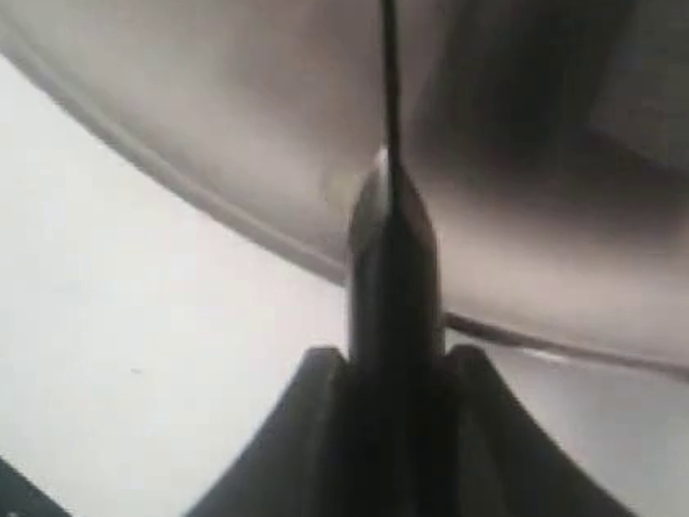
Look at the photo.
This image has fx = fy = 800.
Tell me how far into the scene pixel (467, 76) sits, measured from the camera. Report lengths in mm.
Estimated at 122 millimetres.
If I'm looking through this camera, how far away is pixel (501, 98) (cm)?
12.2 centimetres or so.
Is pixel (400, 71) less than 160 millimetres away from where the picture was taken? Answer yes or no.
yes
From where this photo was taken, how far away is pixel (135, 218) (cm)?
15.9 centimetres, roughly.
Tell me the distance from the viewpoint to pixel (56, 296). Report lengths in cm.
17.6 centimetres from the camera.
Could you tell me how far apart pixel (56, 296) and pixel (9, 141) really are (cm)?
~3.6 centimetres
